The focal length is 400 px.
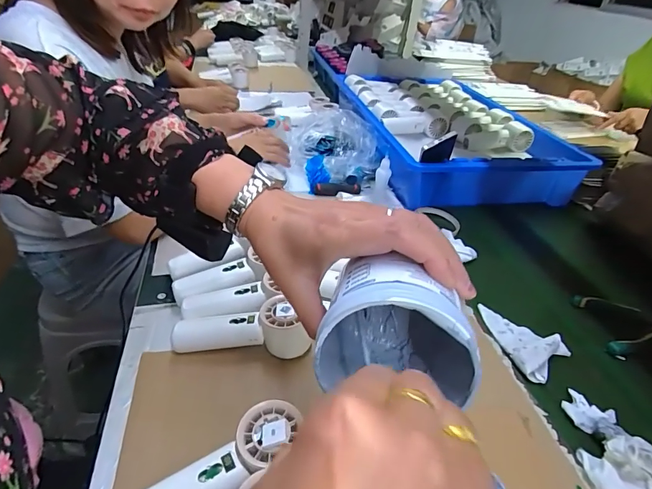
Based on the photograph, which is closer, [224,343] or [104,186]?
[104,186]

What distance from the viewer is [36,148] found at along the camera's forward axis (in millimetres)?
284

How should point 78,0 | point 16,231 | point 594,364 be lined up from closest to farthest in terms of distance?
1. point 594,364
2. point 78,0
3. point 16,231

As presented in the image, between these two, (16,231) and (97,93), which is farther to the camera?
(16,231)

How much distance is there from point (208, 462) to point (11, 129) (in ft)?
0.934

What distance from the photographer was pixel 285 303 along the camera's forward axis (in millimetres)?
460

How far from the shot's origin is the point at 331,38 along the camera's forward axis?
1.662m

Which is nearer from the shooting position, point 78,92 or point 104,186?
point 78,92

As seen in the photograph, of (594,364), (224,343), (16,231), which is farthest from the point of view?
(16,231)

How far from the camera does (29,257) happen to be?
0.727 metres

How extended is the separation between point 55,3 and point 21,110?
0.451m

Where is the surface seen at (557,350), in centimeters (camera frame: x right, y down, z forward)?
(28.6, 13.1, 49.4)

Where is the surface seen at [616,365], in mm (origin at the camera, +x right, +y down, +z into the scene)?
(370, 154, 510)

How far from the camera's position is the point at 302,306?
303 millimetres

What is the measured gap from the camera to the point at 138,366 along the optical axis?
44.8 centimetres

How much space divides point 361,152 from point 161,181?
0.595 m

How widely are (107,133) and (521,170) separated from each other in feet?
2.268

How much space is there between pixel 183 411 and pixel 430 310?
31.5 cm

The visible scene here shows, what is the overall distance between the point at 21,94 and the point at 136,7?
405 millimetres

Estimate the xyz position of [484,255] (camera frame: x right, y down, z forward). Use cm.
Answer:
(27.8, 1.9, 70.3)

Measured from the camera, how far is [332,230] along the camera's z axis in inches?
10.61

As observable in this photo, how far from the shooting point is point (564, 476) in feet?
1.225

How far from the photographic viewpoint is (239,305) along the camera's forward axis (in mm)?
482
